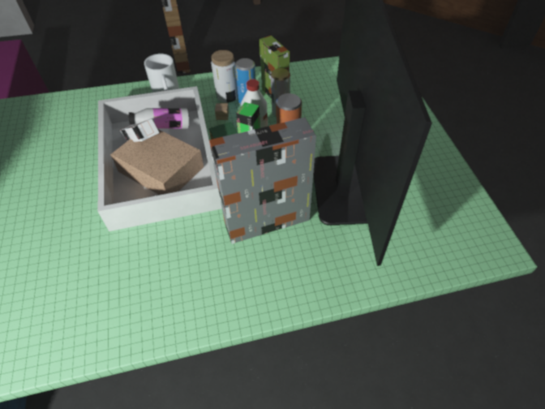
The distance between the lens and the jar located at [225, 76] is 119.3 centimeters.
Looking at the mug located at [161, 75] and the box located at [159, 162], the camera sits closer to the box.
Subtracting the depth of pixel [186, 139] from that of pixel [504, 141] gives 92.9 centimeters.
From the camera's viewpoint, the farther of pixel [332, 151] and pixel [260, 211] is pixel [332, 151].
